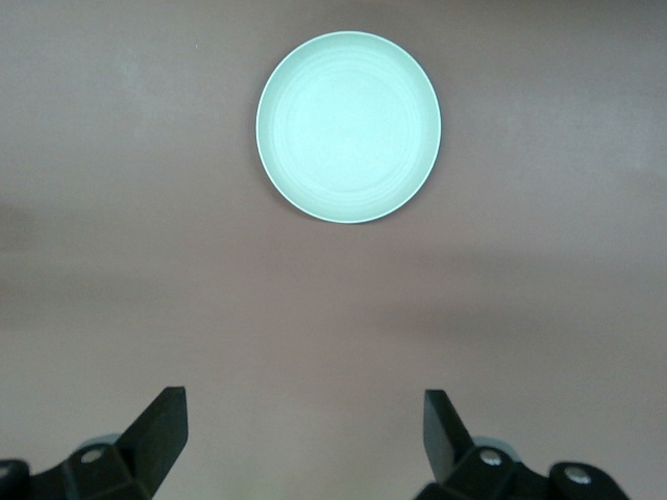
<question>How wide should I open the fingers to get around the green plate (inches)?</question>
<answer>8.8 in.</answer>
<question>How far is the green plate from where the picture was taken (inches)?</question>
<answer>19.9 in.</answer>
